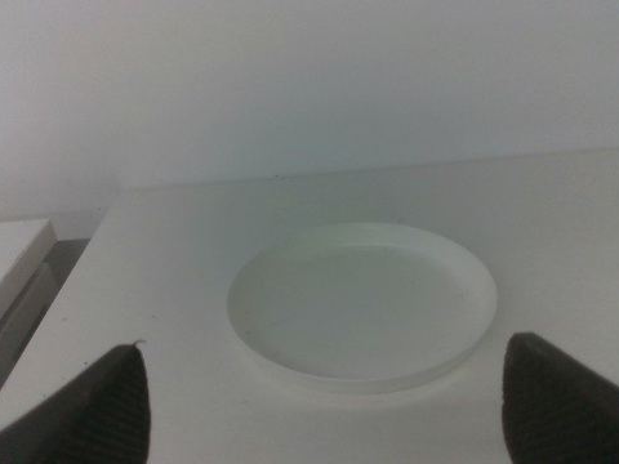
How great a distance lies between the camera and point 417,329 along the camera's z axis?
1.251ft

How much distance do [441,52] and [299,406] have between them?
390mm

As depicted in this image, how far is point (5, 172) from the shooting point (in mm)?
624

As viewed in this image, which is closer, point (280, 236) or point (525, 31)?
point (280, 236)

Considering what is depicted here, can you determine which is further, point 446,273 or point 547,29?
point 547,29

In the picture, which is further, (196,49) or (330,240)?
(196,49)

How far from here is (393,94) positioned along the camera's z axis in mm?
593

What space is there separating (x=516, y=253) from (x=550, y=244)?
31mm

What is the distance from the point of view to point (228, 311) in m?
0.39

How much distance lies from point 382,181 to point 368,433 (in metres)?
0.33

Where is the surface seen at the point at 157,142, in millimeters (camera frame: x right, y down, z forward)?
(-158, -94, 612)

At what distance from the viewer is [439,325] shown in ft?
1.26

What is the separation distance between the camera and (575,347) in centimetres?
35.5

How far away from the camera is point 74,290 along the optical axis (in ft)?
1.52

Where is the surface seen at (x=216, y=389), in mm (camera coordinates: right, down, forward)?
(-56, 95, 352)

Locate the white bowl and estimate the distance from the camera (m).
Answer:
(361,299), 0.416 m

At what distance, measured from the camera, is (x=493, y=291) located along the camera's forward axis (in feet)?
1.28

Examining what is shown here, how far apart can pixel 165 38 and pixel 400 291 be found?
1.104 ft
